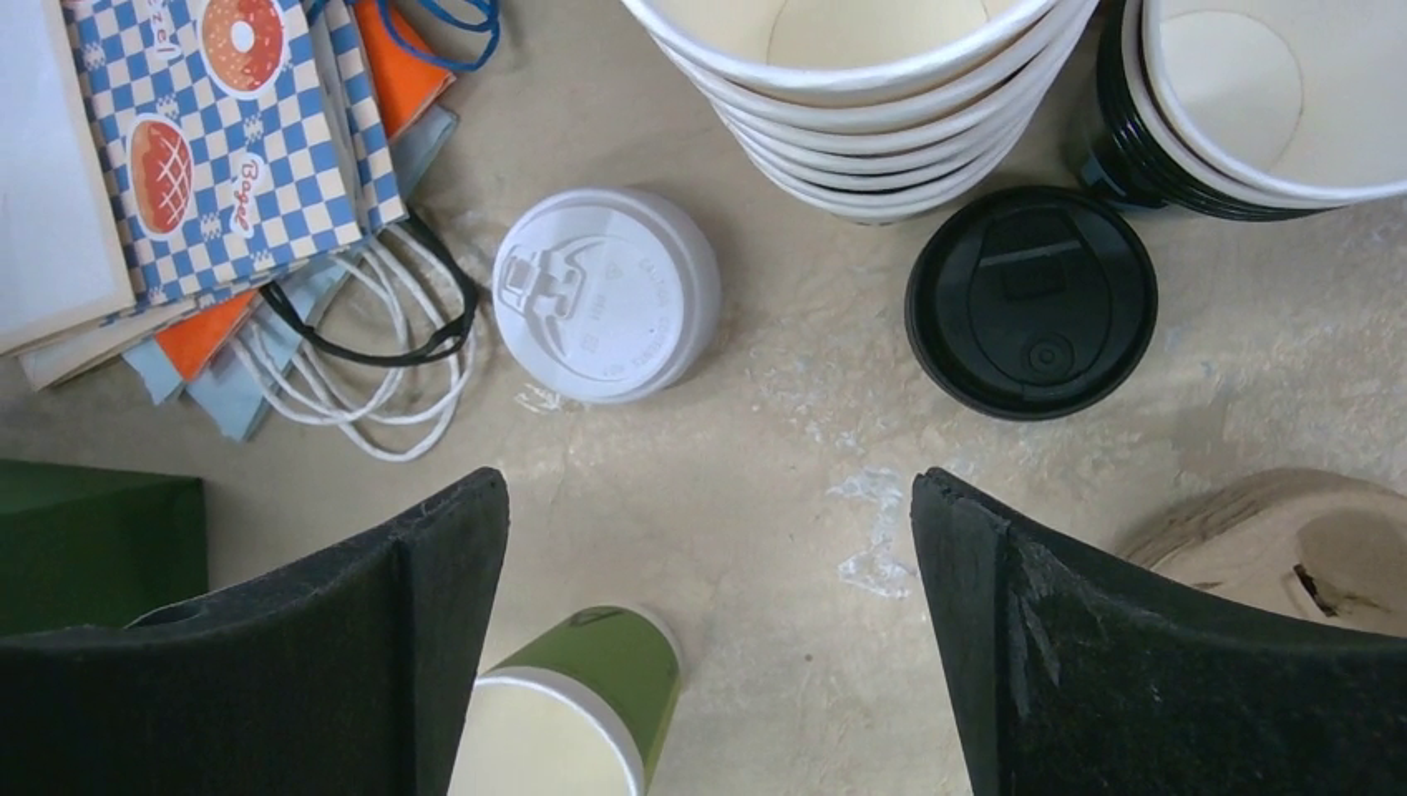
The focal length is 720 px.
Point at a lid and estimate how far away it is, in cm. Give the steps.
Location: (1032, 282)
Edges: (908, 303), (1155, 303)
Apparent size = 1155 − 908 = 247 px
Real size ≈ 8.7 cm
Distance = focal length × real size / apparent size = 720 × 8.7 / 247 = 25.4 cm
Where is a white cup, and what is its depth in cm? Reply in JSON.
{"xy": [1276, 73], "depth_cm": 23.0}
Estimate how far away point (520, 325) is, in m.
0.291
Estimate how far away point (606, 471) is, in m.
0.343
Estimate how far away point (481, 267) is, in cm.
34.6
